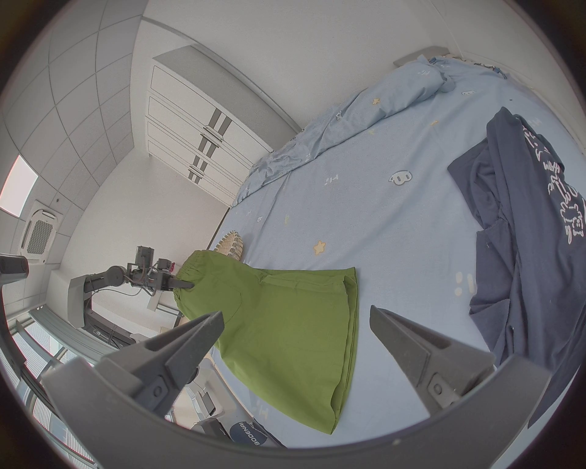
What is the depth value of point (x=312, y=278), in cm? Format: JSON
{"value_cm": 32.7}
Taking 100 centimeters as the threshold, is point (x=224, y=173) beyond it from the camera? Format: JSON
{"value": true}
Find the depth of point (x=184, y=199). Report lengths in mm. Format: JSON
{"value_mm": 2891}
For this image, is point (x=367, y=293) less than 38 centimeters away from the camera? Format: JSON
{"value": true}
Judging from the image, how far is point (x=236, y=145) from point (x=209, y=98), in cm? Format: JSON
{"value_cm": 51.4}
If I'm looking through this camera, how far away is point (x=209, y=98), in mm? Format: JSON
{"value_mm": 971}
